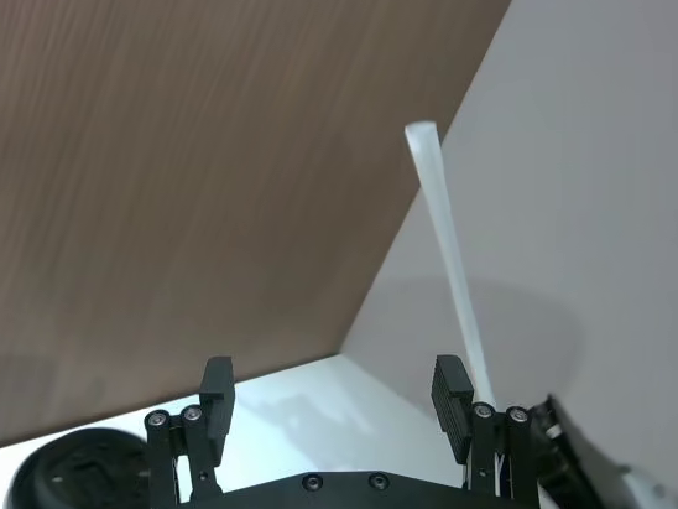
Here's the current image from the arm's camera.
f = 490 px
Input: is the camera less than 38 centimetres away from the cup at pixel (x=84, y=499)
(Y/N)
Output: Y
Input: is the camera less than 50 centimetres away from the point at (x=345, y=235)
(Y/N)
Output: N
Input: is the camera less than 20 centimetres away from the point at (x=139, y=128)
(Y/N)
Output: N
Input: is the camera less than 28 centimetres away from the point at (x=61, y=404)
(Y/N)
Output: N
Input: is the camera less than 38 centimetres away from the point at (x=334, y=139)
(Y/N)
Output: N
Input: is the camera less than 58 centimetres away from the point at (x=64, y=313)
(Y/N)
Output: Y
